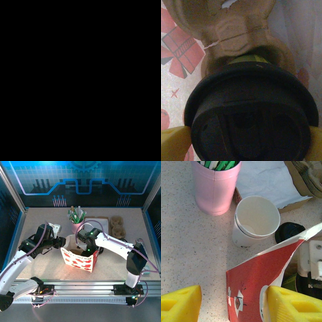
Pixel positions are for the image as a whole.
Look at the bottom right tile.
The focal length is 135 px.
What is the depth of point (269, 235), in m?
0.246
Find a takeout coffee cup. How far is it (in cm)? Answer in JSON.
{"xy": [256, 221], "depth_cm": 32.4}
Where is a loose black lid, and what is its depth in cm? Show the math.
Position in the image: (290, 231)
Endpoints: (274, 236), (299, 224)
Apparent span = sqrt((299 - 274)**2 + (236 - 224)**2) = 28 px
True span ~ 7.8 cm
Distance from the camera = focal length * true span / apparent span = 135 * 7.8 / 28 = 37.6 cm
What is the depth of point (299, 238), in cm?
9.0
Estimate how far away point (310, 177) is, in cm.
39.7
